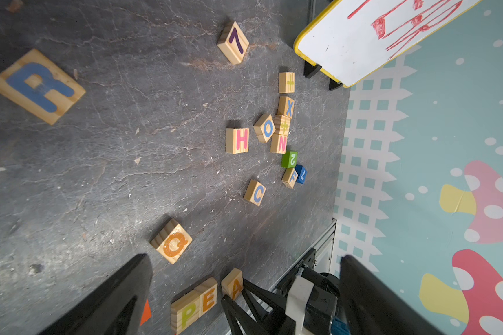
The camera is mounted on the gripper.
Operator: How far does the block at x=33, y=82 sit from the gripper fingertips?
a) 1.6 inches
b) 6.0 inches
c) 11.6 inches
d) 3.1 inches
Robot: b
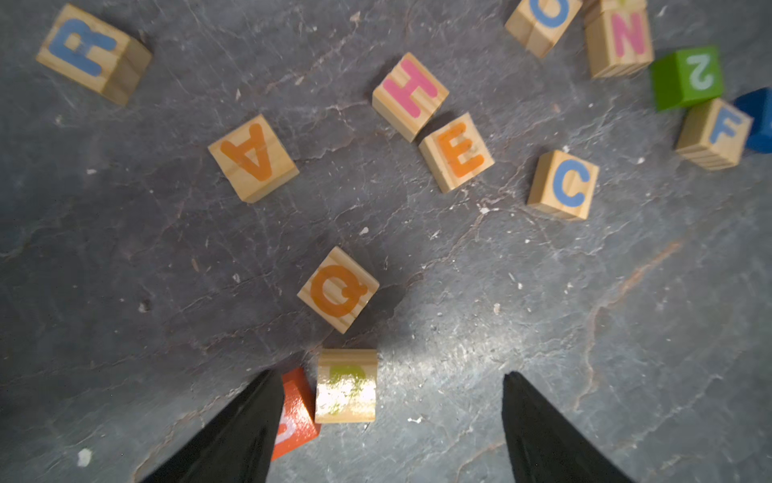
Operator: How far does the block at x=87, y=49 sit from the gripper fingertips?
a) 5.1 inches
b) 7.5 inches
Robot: b
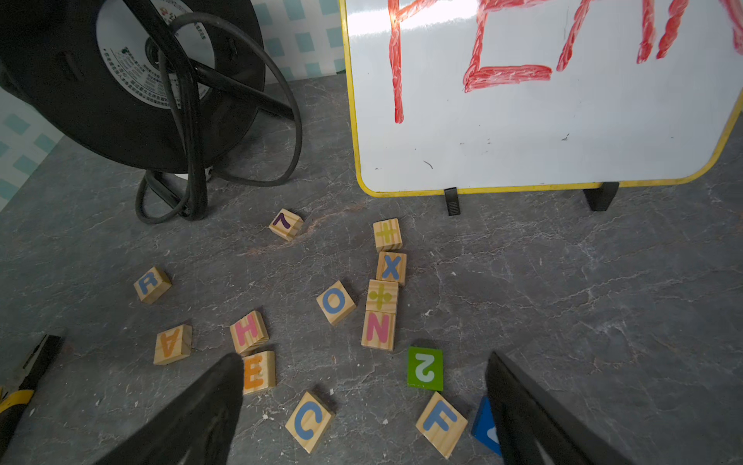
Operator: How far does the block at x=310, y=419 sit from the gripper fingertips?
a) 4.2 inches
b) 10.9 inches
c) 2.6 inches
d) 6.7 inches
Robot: d
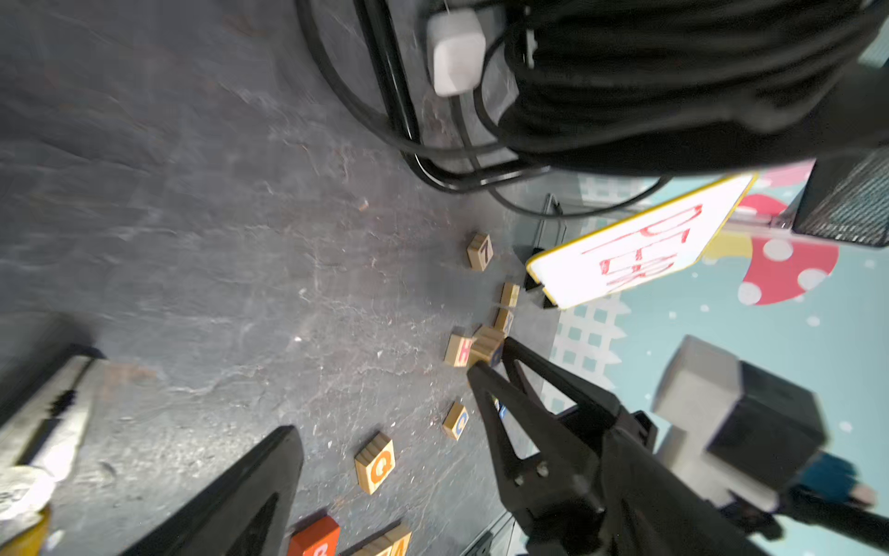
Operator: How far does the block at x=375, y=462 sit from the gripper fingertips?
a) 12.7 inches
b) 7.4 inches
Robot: b
